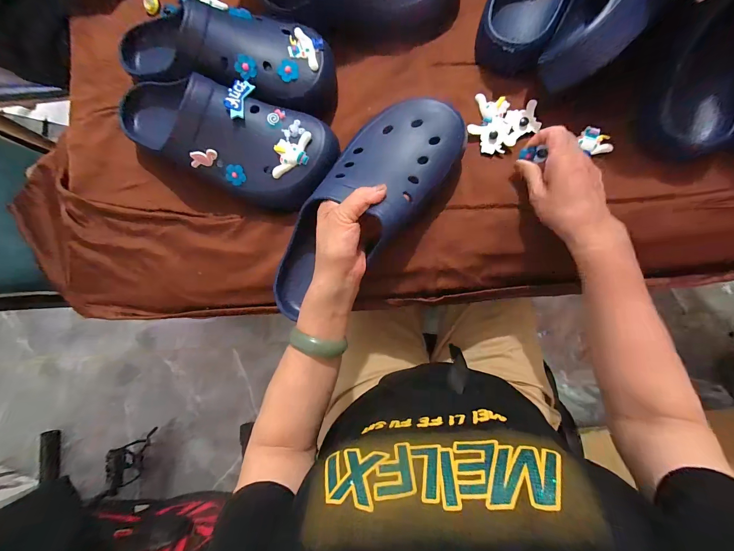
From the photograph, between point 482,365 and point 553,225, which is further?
point 482,365

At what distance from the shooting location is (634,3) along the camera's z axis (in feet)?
0.996

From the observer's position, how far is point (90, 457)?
45.07 inches

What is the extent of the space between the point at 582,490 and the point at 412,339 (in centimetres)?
28.3

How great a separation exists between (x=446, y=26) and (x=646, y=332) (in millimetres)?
431

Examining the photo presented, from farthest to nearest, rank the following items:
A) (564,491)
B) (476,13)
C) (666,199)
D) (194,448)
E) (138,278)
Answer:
1. (194,448)
2. (138,278)
3. (476,13)
4. (666,199)
5. (564,491)

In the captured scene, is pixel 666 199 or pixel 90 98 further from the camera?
pixel 90 98

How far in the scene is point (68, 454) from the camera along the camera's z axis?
110.7 centimetres

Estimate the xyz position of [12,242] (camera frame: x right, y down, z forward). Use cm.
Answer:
(-59.8, -5.6, 52.1)

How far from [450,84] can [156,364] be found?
1.206 m

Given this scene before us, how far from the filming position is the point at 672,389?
0.289 meters

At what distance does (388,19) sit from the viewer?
1.293ft

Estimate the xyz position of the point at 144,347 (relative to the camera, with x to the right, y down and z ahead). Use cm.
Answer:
(-78.0, 25.3, 108.0)

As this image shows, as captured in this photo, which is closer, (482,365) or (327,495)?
(327,495)

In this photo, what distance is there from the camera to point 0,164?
0.539 m

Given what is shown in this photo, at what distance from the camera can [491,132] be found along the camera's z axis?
382 mm

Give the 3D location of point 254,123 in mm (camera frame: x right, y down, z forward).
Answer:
(-132, -178, 363)

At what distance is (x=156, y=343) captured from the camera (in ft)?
3.494

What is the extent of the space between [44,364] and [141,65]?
1350 millimetres

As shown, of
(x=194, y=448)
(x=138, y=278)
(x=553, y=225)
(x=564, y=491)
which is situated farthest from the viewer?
(x=194, y=448)

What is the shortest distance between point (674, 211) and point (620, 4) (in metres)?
0.229

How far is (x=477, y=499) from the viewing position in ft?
0.693

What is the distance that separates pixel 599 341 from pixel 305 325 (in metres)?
0.312
